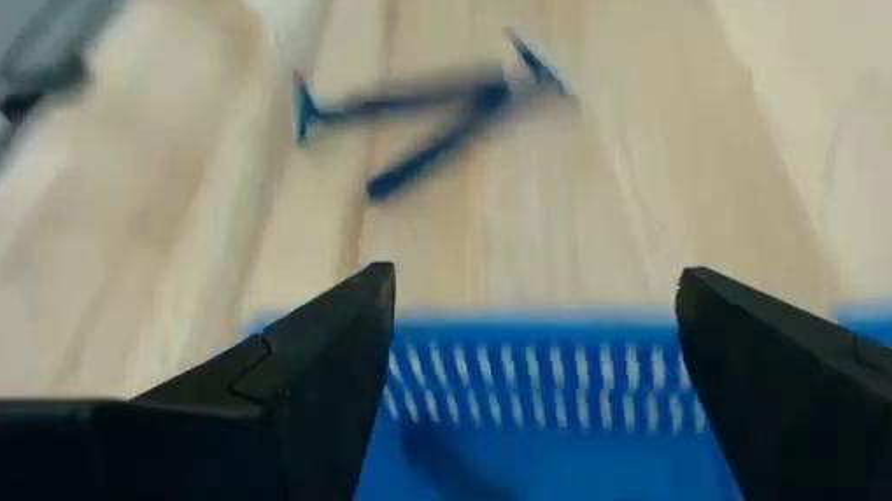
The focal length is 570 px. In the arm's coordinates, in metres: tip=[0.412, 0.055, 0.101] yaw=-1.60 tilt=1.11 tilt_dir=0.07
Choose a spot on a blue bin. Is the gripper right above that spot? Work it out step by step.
Blue bin: at (549, 402)
Going straight down, the gripper lands at: (568, 455)
Offset right in the picture: about -0.003 m
Offset up in the picture: about 0.011 m
Picture right, in the arm's axes = (cos(yaw), sin(yaw)) = (cos(-1.60), sin(-1.60)) = (-0.029, -1.000)
Picture up, in the arm's axes = (-sin(yaw), cos(yaw)) = (1.000, -0.029)
Move = offset right * picture right + offset up * picture up = -0.003 * (-0.029, -1.000) + 0.011 * (1.000, -0.029) = (0.011, 0.003) m
Target = tip + move = (0.412, 0.055) + (0.011, 0.003) = (0.423, 0.058) m
Length of the move = sqrt(0.011^2 + 0.003^2) = 0.011 m
Lined up (within 0.02 m)? 0.011 < 0.02, so yes
